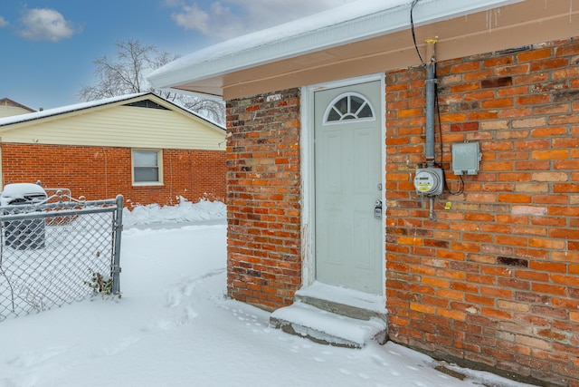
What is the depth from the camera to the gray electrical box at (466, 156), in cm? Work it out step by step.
Edges: (466, 141), (466, 174)
Physical size across the line of sight ≈ 24.1 cm
Size in the image = 174 − 141 = 33 px
Focal length ≈ 390 px
Depth = focal length × physical size / size in the image = 390 × 24.1 / 33 = 284.8 cm
